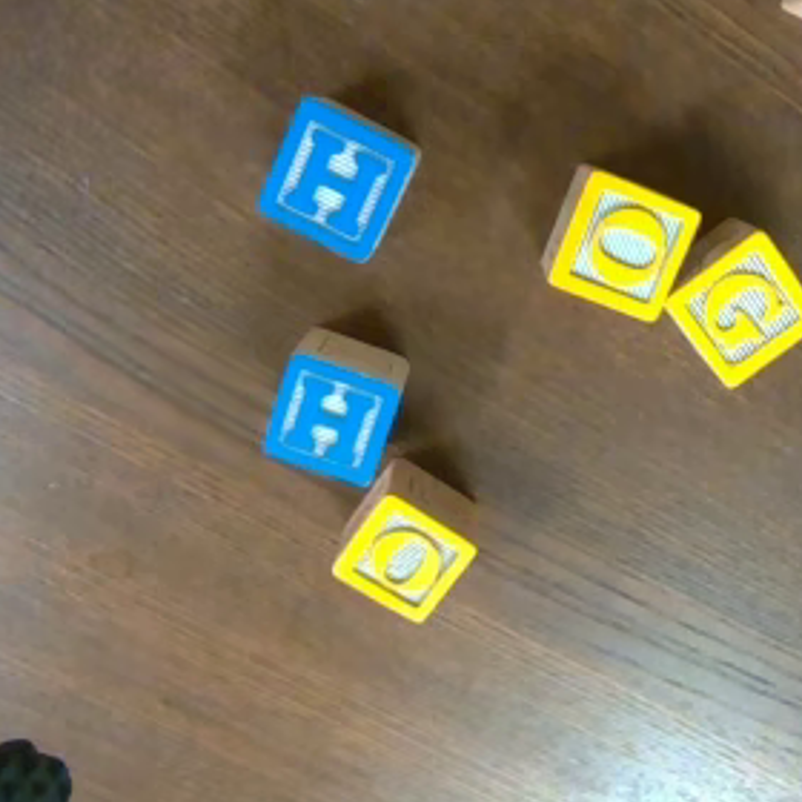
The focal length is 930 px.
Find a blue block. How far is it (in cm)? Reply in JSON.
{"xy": [336, 405], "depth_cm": 24.4}
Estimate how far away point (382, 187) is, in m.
0.224
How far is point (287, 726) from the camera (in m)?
0.316
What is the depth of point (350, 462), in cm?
24.9
